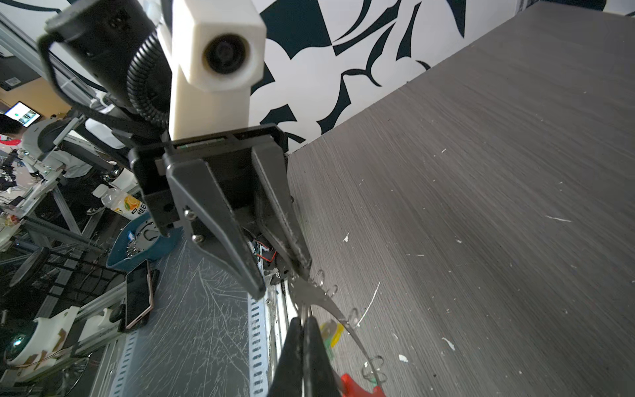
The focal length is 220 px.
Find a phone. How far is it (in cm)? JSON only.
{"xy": [140, 299], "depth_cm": 58.1}
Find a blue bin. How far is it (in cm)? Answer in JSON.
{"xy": [120, 262], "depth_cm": 64.6}
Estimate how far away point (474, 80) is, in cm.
48.3
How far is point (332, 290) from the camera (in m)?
0.389
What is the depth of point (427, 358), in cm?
28.4
